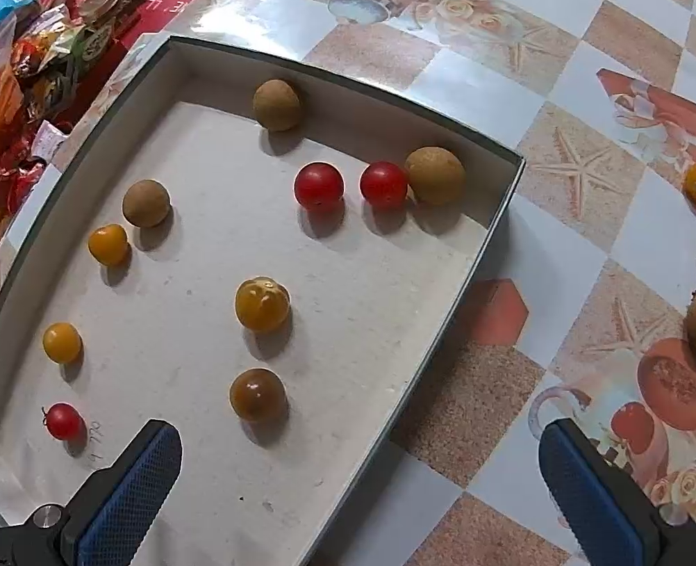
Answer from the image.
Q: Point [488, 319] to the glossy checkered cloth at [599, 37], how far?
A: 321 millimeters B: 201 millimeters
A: B
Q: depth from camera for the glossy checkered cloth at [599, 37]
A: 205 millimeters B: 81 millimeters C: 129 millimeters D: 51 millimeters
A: A
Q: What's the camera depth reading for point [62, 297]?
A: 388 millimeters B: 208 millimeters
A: B
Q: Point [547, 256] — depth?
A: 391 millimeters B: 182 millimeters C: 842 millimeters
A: B
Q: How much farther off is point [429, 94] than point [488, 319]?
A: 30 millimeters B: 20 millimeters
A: A
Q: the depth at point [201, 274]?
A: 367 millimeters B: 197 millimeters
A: B
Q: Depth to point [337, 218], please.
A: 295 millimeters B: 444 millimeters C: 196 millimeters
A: C
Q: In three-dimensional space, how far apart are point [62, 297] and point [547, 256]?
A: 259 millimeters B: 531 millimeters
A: A
